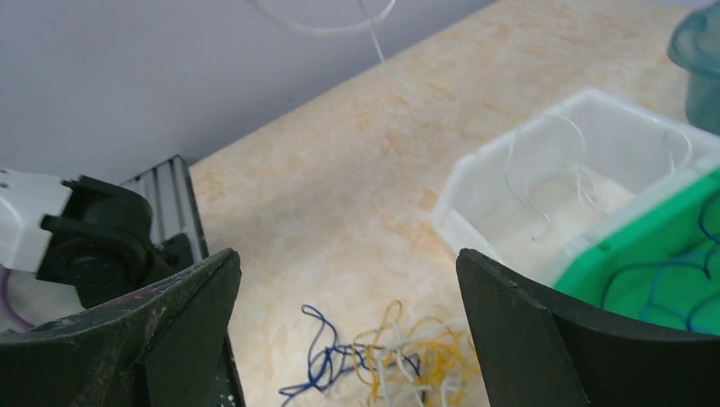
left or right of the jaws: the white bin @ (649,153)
right
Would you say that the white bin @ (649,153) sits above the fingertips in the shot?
yes
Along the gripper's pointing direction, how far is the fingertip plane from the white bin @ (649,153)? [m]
0.14
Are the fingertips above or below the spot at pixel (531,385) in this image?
above
